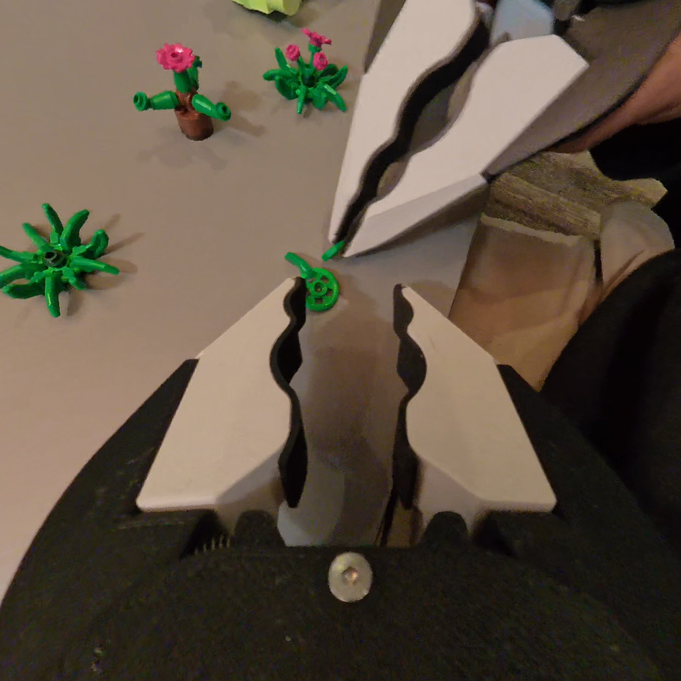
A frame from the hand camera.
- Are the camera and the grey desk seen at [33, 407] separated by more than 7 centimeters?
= yes
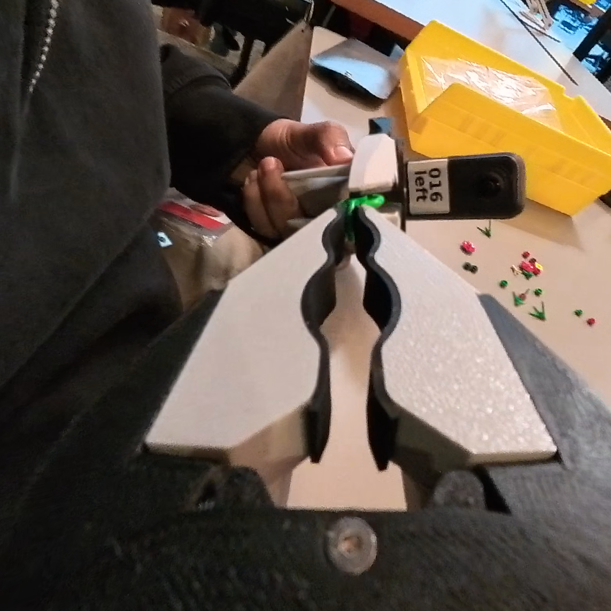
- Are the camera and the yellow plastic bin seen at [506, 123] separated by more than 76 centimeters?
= no
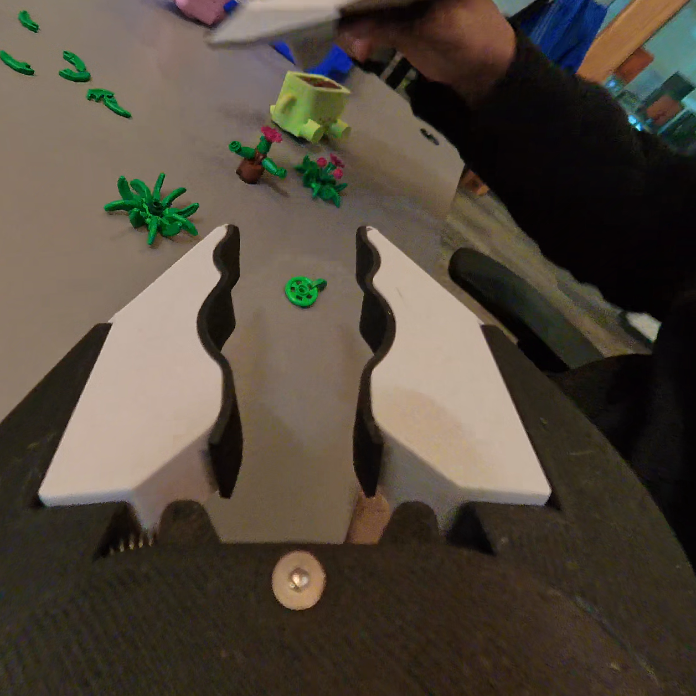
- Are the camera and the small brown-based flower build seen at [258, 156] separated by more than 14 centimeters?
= yes
